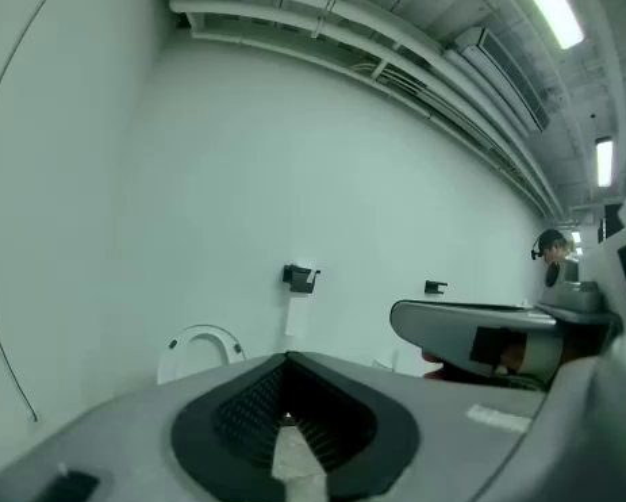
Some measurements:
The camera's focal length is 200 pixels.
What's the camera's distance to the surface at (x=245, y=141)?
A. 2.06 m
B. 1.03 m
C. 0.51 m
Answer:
B. 1.03 m
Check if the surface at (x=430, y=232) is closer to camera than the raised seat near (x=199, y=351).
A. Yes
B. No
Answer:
B. No
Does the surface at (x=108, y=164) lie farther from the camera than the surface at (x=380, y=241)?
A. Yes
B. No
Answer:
B. No
